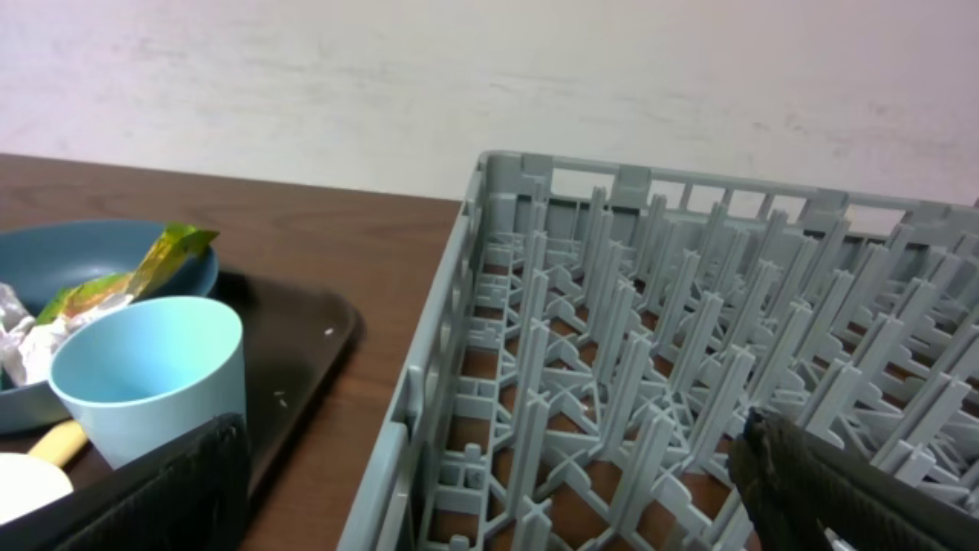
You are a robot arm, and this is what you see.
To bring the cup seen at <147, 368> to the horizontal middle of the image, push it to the right.
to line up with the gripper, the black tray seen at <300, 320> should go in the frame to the right.
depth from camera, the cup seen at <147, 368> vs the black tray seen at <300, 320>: closer
